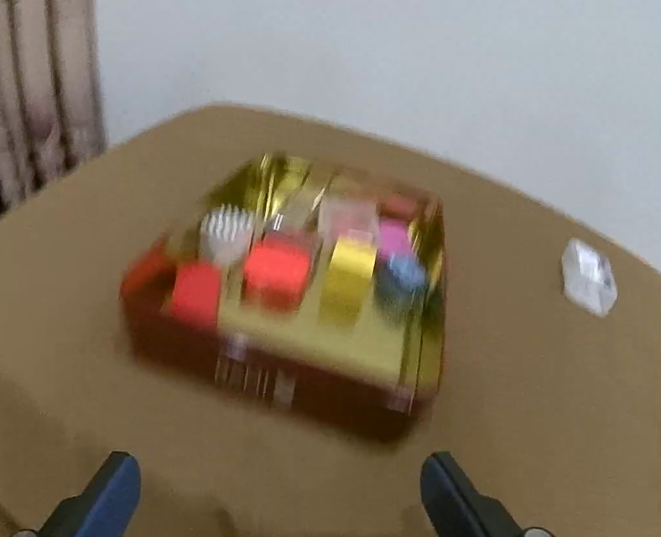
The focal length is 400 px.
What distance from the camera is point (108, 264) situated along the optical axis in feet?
0.88

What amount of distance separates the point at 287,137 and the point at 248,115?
4.27 inches

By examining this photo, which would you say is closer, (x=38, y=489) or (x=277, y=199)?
(x=38, y=489)

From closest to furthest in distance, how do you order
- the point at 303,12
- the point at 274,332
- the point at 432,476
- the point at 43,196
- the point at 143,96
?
the point at 432,476
the point at 274,332
the point at 43,196
the point at 303,12
the point at 143,96

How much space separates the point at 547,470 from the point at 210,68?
28.36 inches

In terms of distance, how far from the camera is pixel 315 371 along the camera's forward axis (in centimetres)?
18.1

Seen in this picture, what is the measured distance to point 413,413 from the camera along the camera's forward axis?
0.609 ft

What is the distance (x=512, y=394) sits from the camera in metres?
0.25

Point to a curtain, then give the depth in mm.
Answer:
(4,69), 465 mm

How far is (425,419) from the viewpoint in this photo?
220 millimetres

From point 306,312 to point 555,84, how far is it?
527mm

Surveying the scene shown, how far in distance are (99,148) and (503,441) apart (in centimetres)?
88.9

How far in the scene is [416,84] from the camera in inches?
22.17

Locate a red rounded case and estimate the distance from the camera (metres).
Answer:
(278,271), 0.273 metres

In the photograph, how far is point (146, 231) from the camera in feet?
1.02

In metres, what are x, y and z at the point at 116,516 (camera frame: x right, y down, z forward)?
(-0.051, 0.059, 0.073)

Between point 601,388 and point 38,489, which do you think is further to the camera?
point 601,388

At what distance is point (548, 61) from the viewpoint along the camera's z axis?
471mm

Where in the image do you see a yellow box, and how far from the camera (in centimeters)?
(349,280), 28.2 centimeters

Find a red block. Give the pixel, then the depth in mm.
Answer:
(194, 295), 238 mm

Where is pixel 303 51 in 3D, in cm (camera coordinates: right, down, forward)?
(-3.2, -35.1, 57.3)
